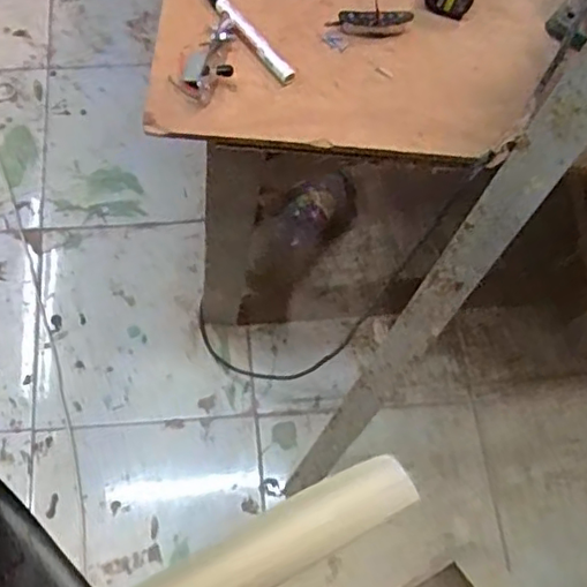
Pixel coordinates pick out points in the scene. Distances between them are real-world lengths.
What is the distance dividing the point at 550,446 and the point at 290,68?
928 mm

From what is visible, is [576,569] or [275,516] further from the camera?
[576,569]

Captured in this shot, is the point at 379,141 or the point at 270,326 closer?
the point at 379,141

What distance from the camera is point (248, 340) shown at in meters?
1.312

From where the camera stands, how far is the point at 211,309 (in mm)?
1268

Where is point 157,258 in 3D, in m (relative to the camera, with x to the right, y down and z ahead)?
(-0.268, -0.068, 1.345)

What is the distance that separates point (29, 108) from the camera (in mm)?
1431

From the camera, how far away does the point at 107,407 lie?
1247mm

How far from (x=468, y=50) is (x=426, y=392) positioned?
29.02 inches

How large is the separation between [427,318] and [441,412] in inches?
22.73

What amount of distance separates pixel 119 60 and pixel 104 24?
0.099 m

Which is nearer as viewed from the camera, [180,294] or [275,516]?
[275,516]

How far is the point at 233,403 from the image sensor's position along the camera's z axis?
49.71 inches

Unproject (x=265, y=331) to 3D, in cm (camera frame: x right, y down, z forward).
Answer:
(-5.5, 7.1, 132.6)

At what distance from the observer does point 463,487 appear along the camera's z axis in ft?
4.077

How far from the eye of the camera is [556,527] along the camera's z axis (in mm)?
1248

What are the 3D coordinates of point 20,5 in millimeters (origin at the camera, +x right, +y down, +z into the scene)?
(-625, -660, 1506)

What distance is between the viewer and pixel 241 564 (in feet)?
1.257

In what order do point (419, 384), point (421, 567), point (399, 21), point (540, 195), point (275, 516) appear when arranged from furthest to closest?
point (419, 384), point (421, 567), point (399, 21), point (540, 195), point (275, 516)

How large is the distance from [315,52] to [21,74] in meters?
1.013

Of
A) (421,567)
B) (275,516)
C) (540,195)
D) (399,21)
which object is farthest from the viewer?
(421,567)

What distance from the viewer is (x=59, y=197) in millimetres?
1370

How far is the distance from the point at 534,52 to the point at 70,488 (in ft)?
3.206
